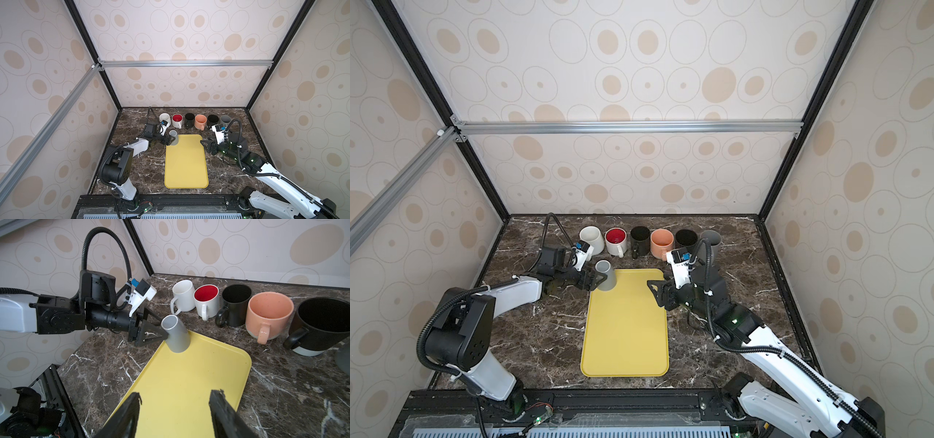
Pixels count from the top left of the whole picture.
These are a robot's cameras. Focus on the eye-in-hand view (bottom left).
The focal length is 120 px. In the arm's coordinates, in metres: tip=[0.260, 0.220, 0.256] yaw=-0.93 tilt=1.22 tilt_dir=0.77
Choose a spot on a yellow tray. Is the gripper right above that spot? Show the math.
Yellow tray: pixel (180, 380)
Going straight down, the gripper lands at: (208, 428)
Gap right in the image ≈ -0.060 m
Gap up in the image ≈ 0.102 m
Image right, in the arm's axes = (cos(yaw), sin(yaw)) = (cos(-0.93), sin(-0.93)) = (0.598, -0.802)
Image up, in the arm's axes = (-sin(yaw), cos(yaw)) = (0.802, 0.598)
Move = gap right × image right + gap up × image up = -0.060 × (0.598, -0.802) + 0.102 × (0.802, 0.598) = (0.046, 0.109) m
New position = tip + move = (0.260, 0.220) + (0.046, 0.109) = (0.306, 0.329) m
Length of the move = √(0.046² + 0.109²) = 0.118 m
Lined up (within 0.02 m)? 0.118 ≥ 0.02, so no
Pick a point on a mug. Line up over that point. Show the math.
Mug: pixel (176, 336)
Going straight down, the gripper lands at: (208, 428)
Gap right in the image ≈ -0.046 m
Gap up in the image ≈ 0.191 m
Image right, in the arm's axes = (cos(yaw), sin(yaw)) = (cos(-0.93), sin(-0.93)) = (0.598, -0.802)
Image up, in the arm's axes = (-sin(yaw), cos(yaw)) = (0.802, 0.598)
Move = gap right × image right + gap up × image up = -0.046 × (0.598, -0.802) + 0.191 × (0.802, 0.598) = (0.126, 0.151) m
New position = tip + move = (0.260, 0.220) + (0.126, 0.151) = (0.386, 0.371) m
Length of the move = √(0.126² + 0.151²) = 0.197 m
Lined up before the move (within 0.02 m)? 0.197 ≥ 0.02, so no
